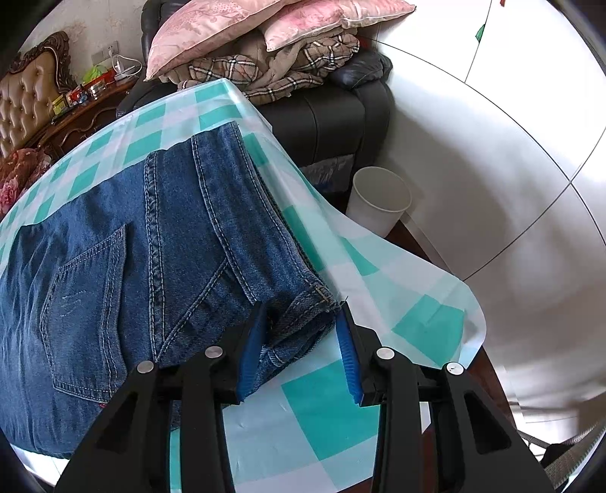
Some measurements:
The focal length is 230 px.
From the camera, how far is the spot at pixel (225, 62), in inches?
I'd say 17.9 in.

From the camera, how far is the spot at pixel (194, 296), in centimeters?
12.3 cm.

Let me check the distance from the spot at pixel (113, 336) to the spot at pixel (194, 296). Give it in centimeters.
That's roughly 7.0 cm.

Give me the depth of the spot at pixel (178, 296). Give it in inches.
It's about 4.8 in away.

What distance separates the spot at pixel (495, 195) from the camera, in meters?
Maybe 0.517 m.

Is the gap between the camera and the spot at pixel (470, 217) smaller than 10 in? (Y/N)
N

